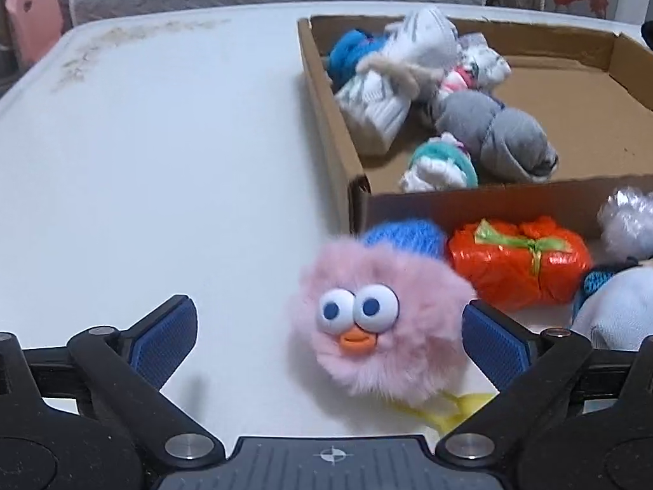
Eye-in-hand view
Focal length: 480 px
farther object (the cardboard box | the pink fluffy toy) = the cardboard box
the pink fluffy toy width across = 2.2 inches
